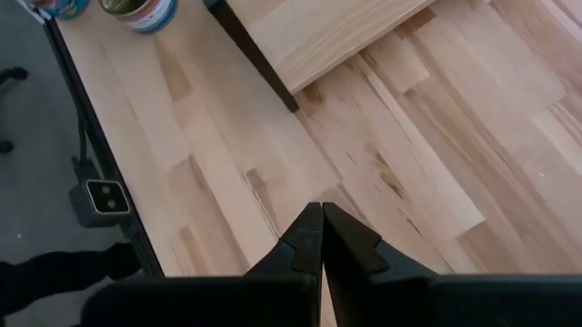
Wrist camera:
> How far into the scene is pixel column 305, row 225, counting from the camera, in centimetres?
8.3 cm
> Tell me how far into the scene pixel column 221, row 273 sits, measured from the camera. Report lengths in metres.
0.313 m
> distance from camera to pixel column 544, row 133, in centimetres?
27.1 cm
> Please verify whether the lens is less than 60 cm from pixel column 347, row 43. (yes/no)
yes
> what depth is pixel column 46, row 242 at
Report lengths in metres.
1.352 m
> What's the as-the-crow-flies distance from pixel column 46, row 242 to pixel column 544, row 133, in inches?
70.8 in
